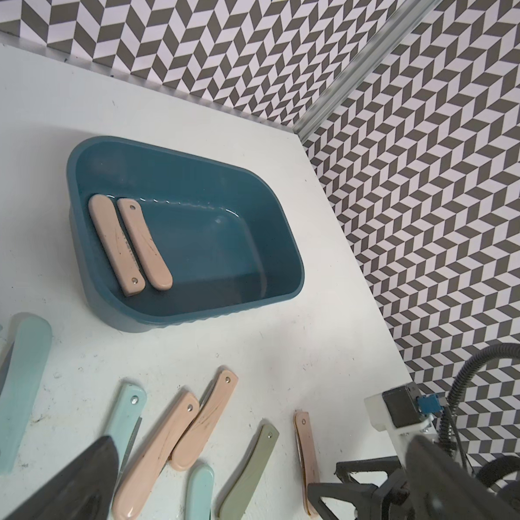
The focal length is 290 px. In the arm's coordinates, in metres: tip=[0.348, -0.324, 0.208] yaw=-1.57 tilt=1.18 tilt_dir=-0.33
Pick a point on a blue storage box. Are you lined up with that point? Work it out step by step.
Blue storage box: pixel (186, 234)
Going straight down, the gripper lands at: (92, 467)
Error right in the picture: about 0.043 m
Error up in the picture: about 0.233 m
Picture right, in the arm's axes = (cos(yaw), sin(yaw)) = (cos(-1.57), sin(-1.57)) = (0.001, -1.000)
Picture up, in the arm's axes = (-sin(yaw), cos(yaw)) = (1.000, 0.001)
Move = error right * picture right + error up * picture up = 0.043 * (0.001, -1.000) + 0.233 * (1.000, 0.001) = (0.233, -0.043) m
New position = tip + move = (0.348, -0.324) + (0.233, -0.043) = (0.581, -0.367) m
Distance to move = sqrt(0.233^2 + (-0.043)^2) = 0.237 m
Lined up (within 0.02 m)? 0.237 >= 0.02, so no
